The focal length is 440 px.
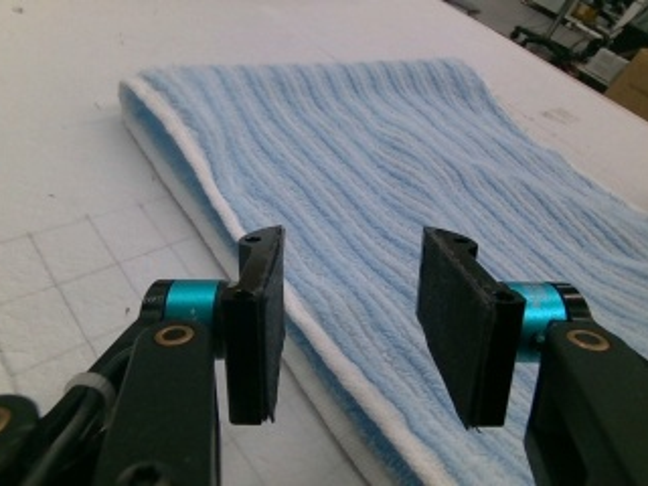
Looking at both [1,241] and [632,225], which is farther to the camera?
[632,225]

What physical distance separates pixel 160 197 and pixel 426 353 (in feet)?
0.39

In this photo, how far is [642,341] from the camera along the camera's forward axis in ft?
0.69

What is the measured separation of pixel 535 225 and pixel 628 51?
3674mm

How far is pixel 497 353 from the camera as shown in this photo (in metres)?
0.07

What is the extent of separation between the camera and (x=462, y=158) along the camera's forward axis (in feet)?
0.89

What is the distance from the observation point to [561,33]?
3.34m

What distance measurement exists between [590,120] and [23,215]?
47.4 cm

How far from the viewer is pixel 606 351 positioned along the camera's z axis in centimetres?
6.6

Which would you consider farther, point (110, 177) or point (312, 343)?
point (110, 177)

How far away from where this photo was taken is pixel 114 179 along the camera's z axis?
176 mm

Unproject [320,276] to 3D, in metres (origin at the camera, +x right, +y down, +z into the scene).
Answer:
(-0.001, 0.013, 0.171)

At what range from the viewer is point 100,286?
14.1 centimetres

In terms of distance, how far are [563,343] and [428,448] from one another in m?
0.06

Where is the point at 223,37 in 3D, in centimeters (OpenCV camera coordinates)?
(-7.0, -14.4, 30.4)

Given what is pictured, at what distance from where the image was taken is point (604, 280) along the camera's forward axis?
0.769 feet

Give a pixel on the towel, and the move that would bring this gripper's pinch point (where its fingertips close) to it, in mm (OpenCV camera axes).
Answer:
[408, 173], offset (40, -46, 128)
